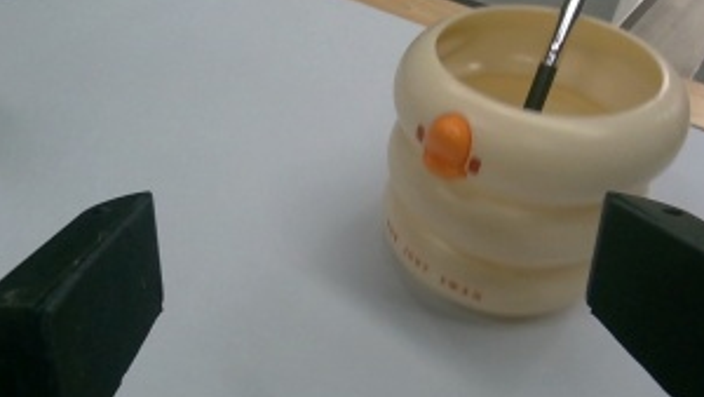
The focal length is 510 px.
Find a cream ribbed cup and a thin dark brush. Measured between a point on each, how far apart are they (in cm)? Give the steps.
Cream ribbed cup: pixel (526, 163), depth ≈ 15.9 cm
Thin dark brush: pixel (562, 19), depth ≈ 18.3 cm
Gap across the image ≈ 5.8 cm
Depth gap = 18.3 - 15.9 = 2.4 cm
Total distance = √(gap across the image² + depth gap²) = √(5.8² + 2.4²) = 6.3 cm
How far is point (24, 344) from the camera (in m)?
0.061
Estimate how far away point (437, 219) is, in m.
0.195
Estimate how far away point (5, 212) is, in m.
0.268
